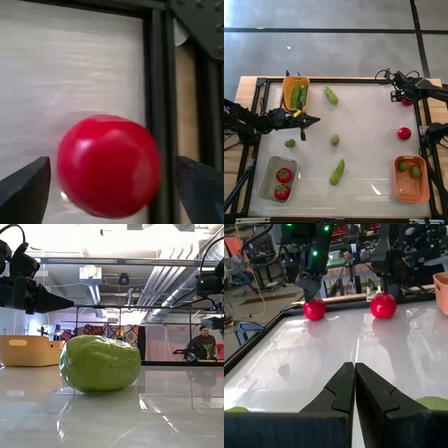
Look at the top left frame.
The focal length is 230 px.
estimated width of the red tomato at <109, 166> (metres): 0.06
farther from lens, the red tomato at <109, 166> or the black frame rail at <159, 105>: black frame rail
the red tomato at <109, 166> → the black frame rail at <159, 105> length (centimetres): 9
